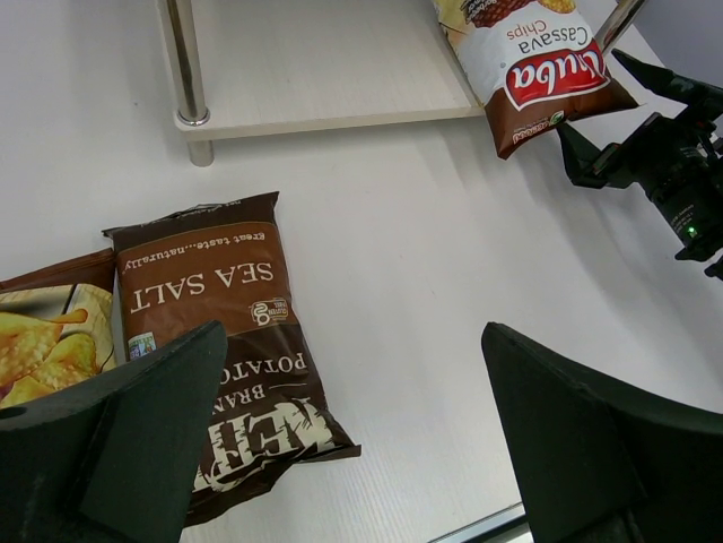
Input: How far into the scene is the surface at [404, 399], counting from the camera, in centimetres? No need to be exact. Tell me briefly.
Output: Estimated at 42cm.
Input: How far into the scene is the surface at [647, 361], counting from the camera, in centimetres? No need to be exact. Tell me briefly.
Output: Estimated at 49cm.
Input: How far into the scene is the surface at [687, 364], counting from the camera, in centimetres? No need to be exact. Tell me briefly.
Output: Estimated at 50cm.
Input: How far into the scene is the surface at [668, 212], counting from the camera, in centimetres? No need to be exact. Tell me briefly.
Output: Estimated at 43cm.
